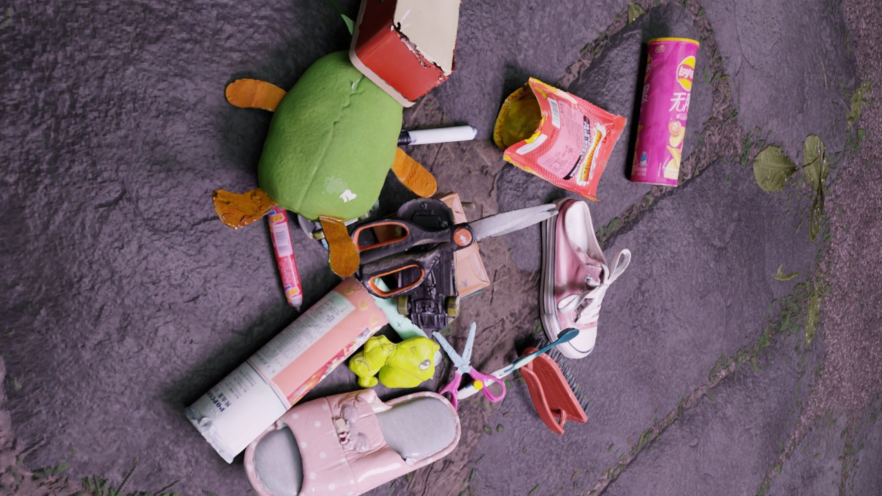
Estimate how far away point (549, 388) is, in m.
0.868
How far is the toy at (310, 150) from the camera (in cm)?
62.4
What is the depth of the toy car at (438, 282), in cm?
70.9
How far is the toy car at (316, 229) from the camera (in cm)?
68.1
